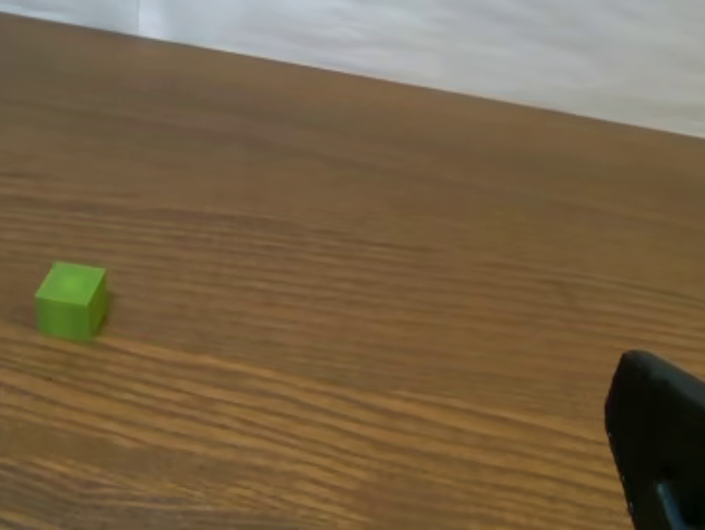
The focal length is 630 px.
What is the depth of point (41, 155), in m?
0.444
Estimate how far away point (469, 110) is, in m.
0.605
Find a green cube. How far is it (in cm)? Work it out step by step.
Location: (70, 301)
Edge pixels: (72, 263), (72, 340)
Size in the image = 340 − 263 = 77 px
True size ≈ 3.8 cm
Depth = focal length × true size ÷ size in the image = 630 × 3.8 ÷ 77 = 31.1 cm
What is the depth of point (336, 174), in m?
0.479
